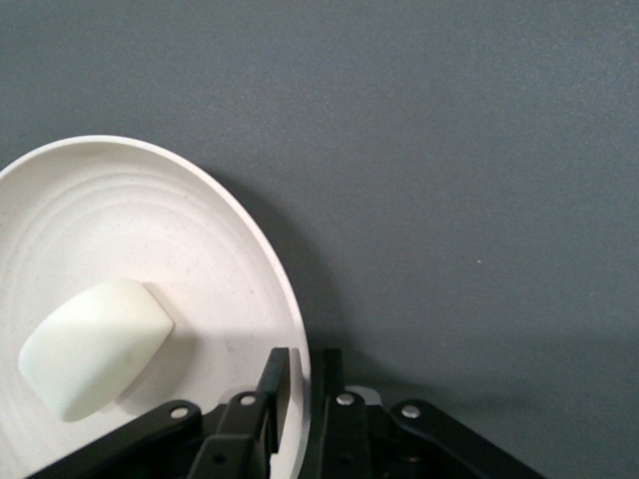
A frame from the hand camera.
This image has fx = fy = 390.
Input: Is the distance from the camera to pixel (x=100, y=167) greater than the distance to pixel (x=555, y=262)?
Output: yes
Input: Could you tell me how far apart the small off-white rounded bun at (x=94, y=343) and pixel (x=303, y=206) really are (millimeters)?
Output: As the crow flies, the small off-white rounded bun at (x=94, y=343) to pixel (x=303, y=206) is 101 millimeters.
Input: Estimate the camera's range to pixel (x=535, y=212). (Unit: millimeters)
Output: Measured from the camera, pixel (x=535, y=212) is 148 millimeters away.
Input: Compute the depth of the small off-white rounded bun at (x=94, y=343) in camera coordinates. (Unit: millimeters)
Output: Measured from the camera, the small off-white rounded bun at (x=94, y=343) is 152 millimeters away.
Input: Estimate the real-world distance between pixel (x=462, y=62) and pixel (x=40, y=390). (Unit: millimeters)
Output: Straight-line distance, pixel (x=462, y=62) to pixel (x=40, y=390): 212 millimeters.
